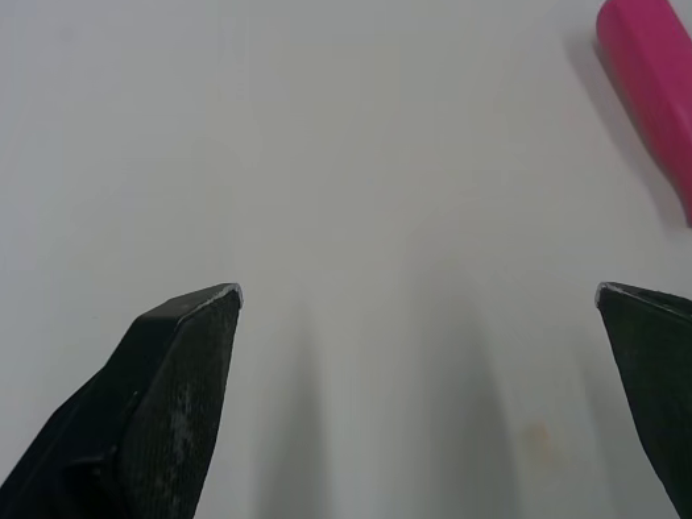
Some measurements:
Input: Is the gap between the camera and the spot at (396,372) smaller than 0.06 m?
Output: Nope.
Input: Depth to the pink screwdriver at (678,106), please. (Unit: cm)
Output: 14.4 cm.
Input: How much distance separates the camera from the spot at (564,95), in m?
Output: 0.170 m.
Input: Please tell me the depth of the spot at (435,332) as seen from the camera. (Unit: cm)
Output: 14.0 cm.
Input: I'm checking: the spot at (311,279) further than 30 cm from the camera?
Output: Nope.
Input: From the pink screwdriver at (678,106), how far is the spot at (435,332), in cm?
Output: 9.8 cm.
